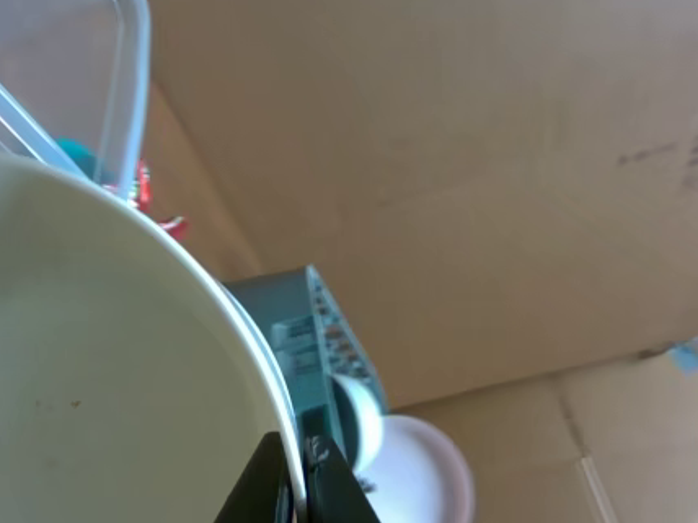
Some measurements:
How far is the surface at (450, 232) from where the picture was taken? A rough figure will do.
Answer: 84 cm.
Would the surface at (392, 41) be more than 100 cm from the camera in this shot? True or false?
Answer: false
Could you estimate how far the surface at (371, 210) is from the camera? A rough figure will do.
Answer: Roughly 78 cm from the viewpoint.
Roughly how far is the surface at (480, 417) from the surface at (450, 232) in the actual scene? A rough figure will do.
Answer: I'd say 59 cm.
